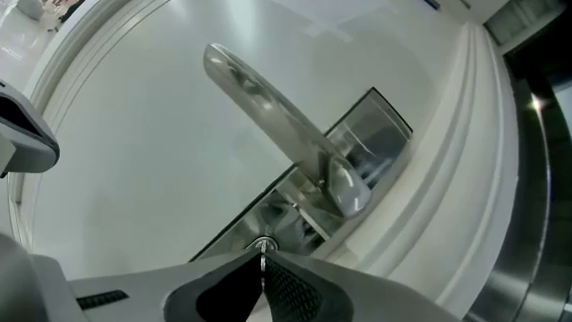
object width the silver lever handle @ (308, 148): 20 millimeters
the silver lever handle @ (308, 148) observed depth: 72 millimeters
